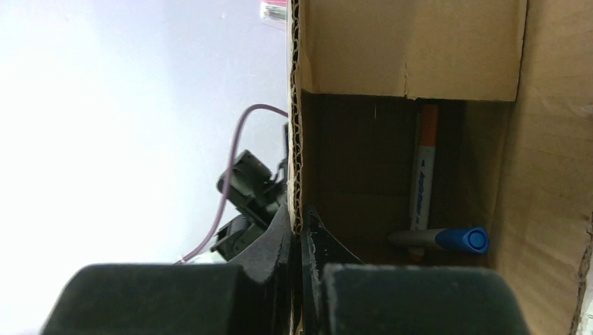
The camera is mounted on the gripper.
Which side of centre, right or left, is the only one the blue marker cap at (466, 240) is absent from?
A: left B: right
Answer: A: left
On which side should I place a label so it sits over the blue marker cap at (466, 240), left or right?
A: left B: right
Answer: B: right
